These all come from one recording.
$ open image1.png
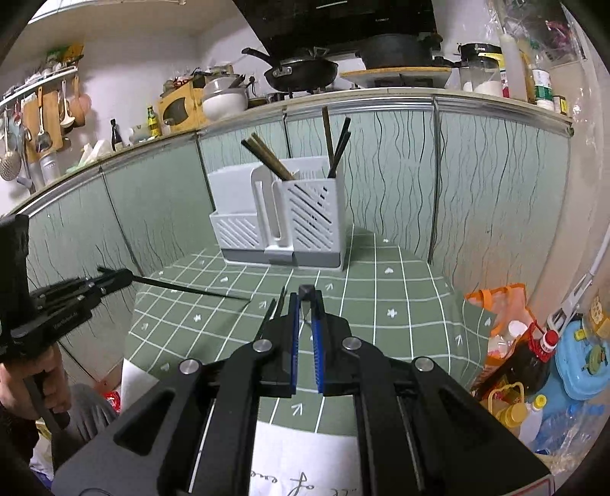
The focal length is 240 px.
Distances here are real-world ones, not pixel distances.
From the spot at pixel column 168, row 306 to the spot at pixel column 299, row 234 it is 271 mm.
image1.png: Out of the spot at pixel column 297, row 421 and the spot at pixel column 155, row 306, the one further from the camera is the spot at pixel column 155, row 306.
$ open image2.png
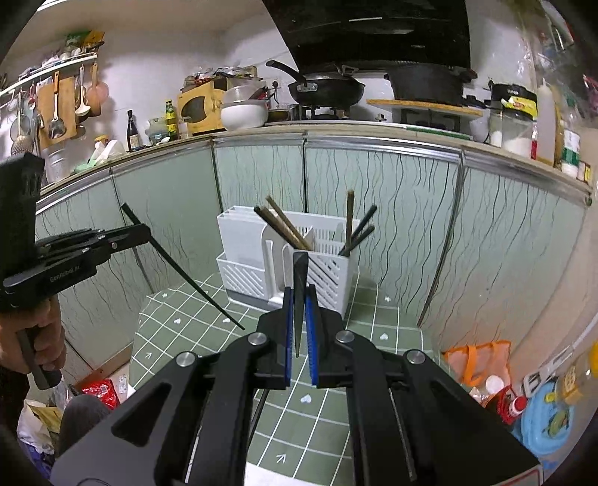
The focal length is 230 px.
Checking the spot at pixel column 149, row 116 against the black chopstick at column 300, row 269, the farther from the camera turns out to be the spot at pixel column 149, row 116.
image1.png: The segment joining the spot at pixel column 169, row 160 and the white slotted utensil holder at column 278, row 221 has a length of 695 mm.
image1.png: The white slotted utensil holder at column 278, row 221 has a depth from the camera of 379 mm.
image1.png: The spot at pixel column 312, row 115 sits 617 mm from the camera.
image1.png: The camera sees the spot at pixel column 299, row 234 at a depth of 380 mm.
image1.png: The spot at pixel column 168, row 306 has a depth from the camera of 365 mm.
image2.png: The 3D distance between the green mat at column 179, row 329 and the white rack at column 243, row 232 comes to 237 mm.
